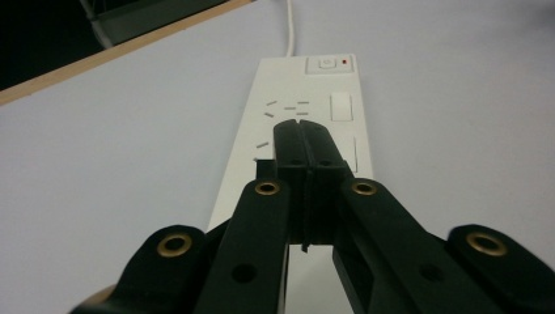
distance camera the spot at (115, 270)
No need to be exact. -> 161 mm
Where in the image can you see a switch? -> (326, 63)
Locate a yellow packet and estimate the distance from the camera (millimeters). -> This photo doesn't show any yellow packet.
